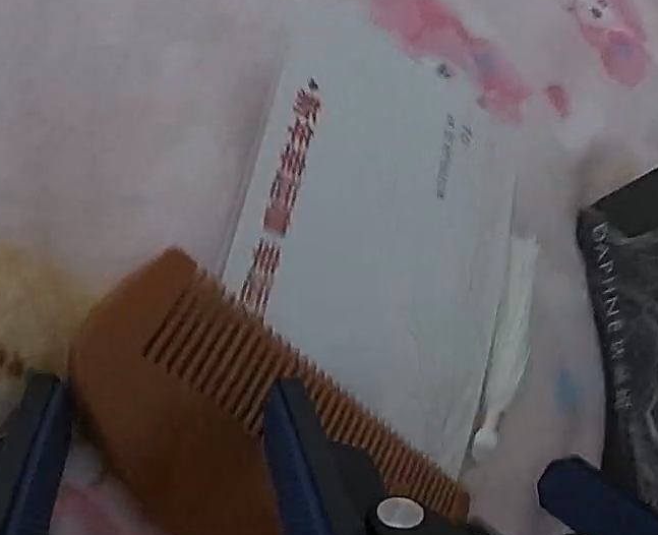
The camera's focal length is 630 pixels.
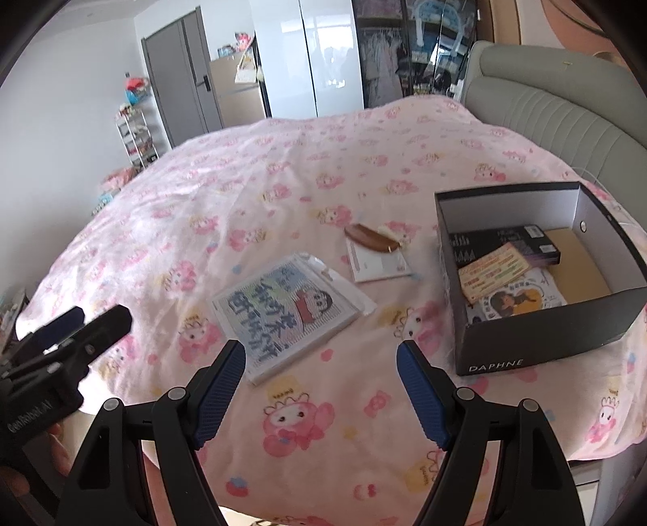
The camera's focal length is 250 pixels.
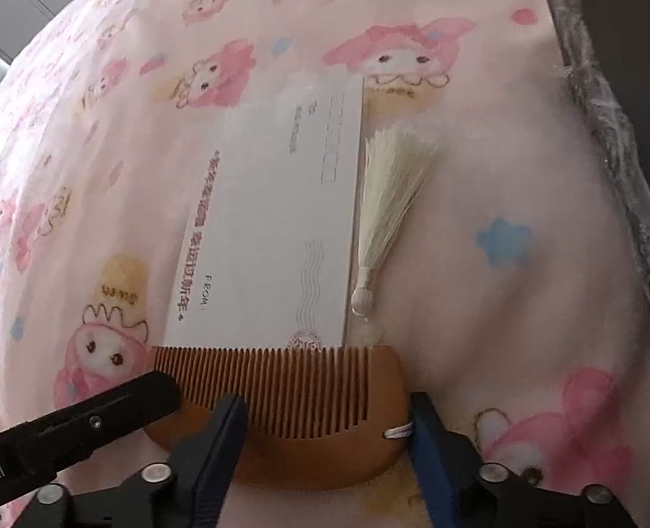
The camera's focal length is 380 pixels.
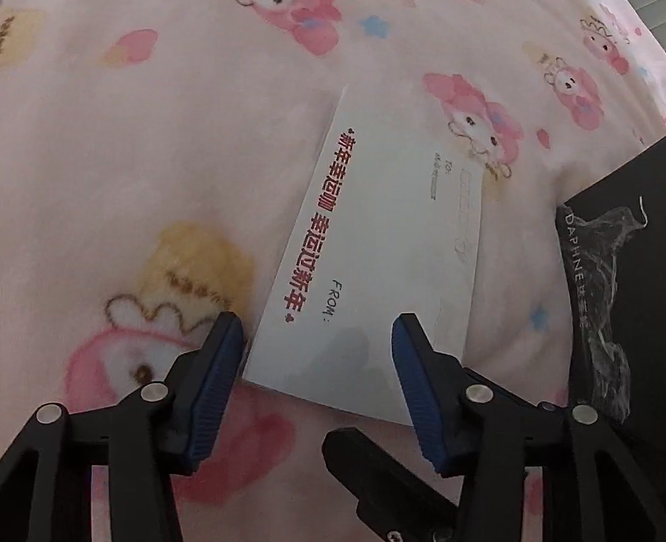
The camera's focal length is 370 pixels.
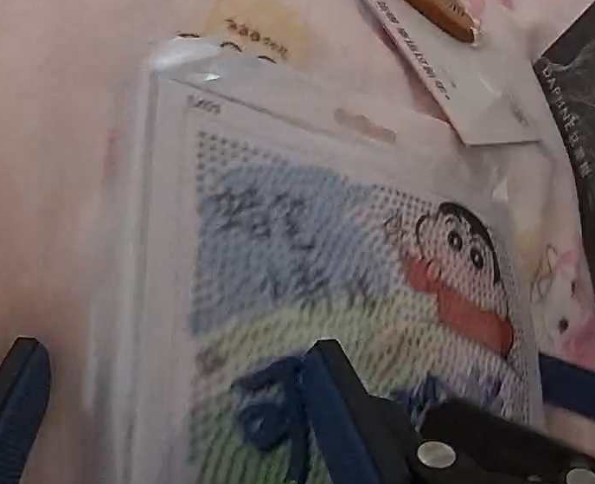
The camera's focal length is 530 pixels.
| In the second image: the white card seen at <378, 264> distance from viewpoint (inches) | 15.8 |
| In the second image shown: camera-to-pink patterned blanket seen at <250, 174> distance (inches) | 29.0 |
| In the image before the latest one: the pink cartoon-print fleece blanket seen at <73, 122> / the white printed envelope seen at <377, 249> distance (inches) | 5.1 |
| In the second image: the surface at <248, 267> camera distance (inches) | 17.2 |
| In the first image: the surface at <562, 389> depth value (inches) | 8.6 |
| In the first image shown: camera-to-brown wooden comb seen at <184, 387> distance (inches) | 4.7 |
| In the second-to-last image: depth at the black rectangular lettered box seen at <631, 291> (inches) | 6.6 |
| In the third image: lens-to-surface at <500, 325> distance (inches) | 4.1 |
